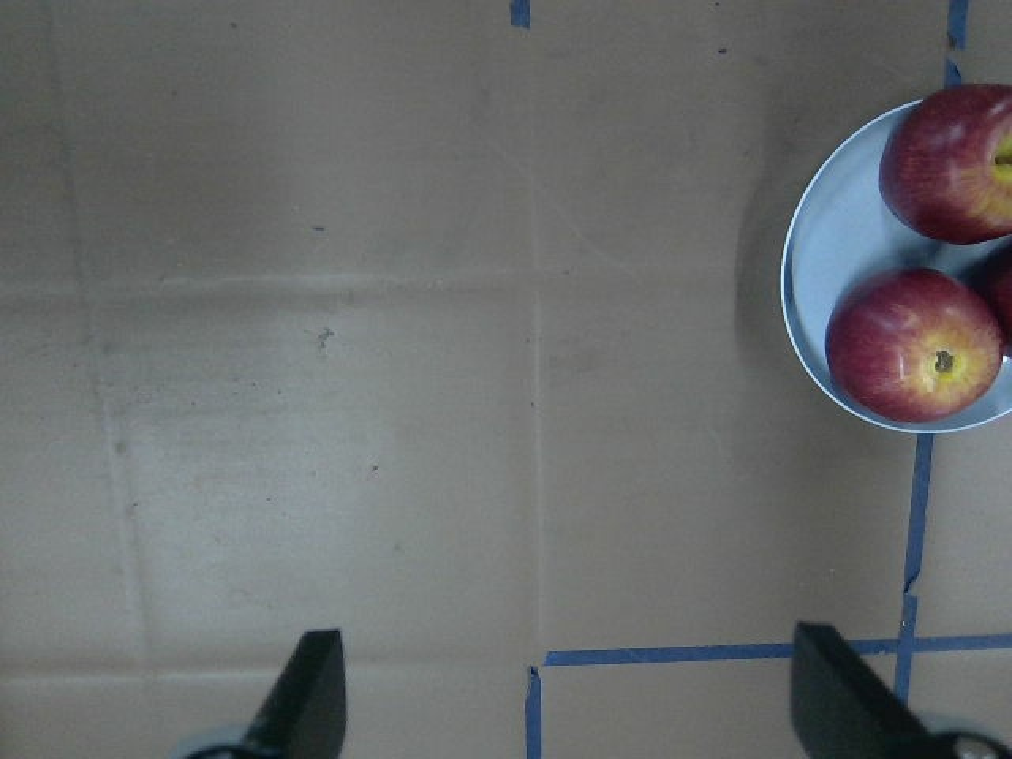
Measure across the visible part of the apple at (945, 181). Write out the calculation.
True span ≈ 7.3 cm
Edge pixels: (945, 89), (945, 241)
Apparent span = 241 - 89 = 152 px
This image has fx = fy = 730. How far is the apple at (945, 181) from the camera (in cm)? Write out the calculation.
Depth = focal length · true span / apparent span = 730 · 7.3 / 152 = 35.1 cm
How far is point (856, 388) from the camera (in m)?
0.39
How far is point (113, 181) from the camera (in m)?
0.40
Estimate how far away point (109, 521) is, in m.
0.44
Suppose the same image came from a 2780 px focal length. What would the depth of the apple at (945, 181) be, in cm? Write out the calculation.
Depth = focal length · true span / apparent span = 2780 · 7.3 / 152 = 133.5 cm
